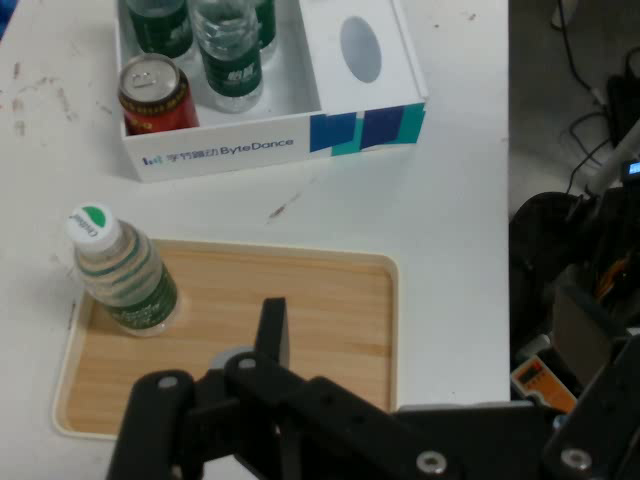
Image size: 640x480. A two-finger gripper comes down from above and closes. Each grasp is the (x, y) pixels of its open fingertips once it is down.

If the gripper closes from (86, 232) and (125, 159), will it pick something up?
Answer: No

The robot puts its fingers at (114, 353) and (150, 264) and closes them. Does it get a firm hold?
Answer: No

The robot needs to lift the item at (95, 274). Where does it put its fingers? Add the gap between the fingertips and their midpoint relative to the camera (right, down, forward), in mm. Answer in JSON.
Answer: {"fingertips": [[65, 277], [149, 224]], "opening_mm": 67, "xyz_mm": [-150, 8, 430]}

